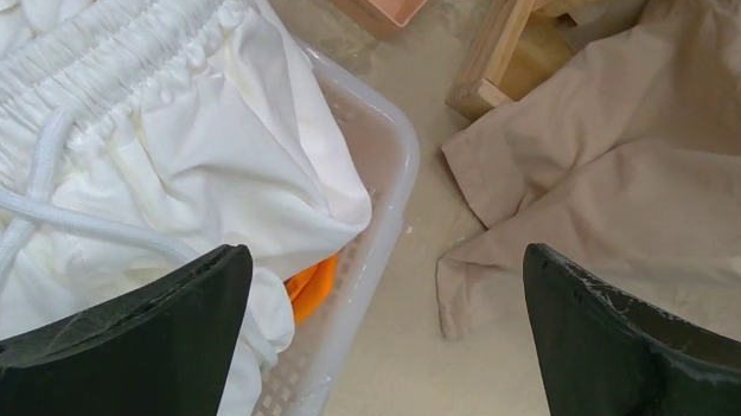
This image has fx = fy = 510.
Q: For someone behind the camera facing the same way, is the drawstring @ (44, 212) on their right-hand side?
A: no
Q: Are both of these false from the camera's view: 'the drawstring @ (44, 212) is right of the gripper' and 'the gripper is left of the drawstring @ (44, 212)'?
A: yes
